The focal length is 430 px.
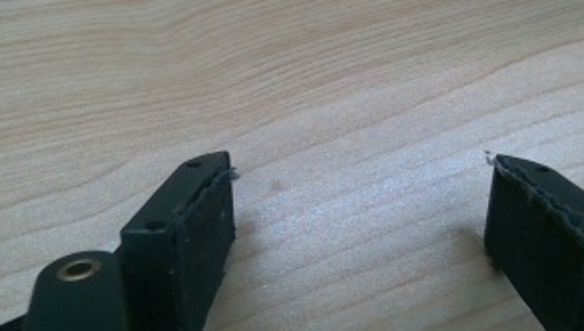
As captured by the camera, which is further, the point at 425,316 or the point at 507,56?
the point at 507,56

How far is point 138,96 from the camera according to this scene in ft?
0.432

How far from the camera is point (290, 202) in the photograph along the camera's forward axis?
4.42 inches

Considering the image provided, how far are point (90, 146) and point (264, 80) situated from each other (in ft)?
0.173

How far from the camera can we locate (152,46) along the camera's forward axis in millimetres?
141

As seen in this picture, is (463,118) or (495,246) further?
(463,118)

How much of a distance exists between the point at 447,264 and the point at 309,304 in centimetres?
3.4

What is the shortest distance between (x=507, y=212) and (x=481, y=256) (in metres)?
0.025

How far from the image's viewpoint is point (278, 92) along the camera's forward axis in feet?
0.426

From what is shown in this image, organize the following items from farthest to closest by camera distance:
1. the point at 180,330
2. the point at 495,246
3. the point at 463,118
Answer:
1. the point at 463,118
2. the point at 495,246
3. the point at 180,330

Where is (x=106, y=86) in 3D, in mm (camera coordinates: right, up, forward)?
(-56, 24, 134)

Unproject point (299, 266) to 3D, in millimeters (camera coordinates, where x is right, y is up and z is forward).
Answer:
(2, -24, 104)

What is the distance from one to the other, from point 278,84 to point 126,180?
0.167ft

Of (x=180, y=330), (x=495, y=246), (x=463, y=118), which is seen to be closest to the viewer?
(x=180, y=330)

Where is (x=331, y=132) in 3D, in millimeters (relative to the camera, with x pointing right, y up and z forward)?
(11, 9, 122)

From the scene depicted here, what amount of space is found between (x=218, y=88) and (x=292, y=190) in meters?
0.041

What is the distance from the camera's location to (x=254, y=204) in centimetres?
11.3

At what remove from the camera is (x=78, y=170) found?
120 mm

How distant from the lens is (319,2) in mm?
148

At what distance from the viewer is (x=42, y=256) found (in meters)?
0.109

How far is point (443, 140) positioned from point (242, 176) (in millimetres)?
57

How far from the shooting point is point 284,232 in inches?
4.26

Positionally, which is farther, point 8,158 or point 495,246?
point 8,158
